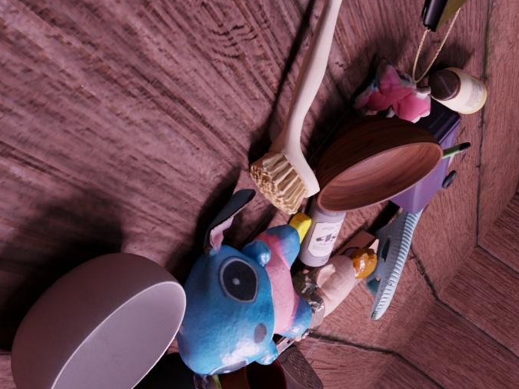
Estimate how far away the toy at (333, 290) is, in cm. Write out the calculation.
Endpoints: (276, 343), (371, 248)
Physical size: about 18.0 cm
Size in the image = sqrt((371 - 276)^2 + (343 - 248)^2) = 134 px
Focal length: about 710 px
Depth = focal length * physical size / size in the image = 710 * 18.0 / 134 = 95.4 cm
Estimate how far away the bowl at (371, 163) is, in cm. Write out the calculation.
Endpoints: (315, 195), (441, 153)
Physical size: about 14.6 cm
Size in the image = sqrt((441 - 315)^2 + (195 - 153)^2) = 133 px
Depth = focal length * physical size / size in the image = 710 * 14.6 / 133 = 77.9 cm
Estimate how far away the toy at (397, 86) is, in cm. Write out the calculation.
Endpoints: (371, 79), (427, 116)
Physical size: about 7.4 cm
Size in the image = sqrt((427 - 371)^2 + (116 - 79)^2) = 67 px
Depth = focal length * physical size / size in the image = 710 * 7.4 / 67 = 78.4 cm
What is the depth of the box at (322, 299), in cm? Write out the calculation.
Endpoints: (377, 239), (276, 344)
Physical size: about 22.9 cm
Size in the image = sqrt((377 - 276)^2 + (344 - 239)^2) = 146 px
Depth = focal length * physical size / size in the image = 710 * 22.9 / 146 = 111.4 cm
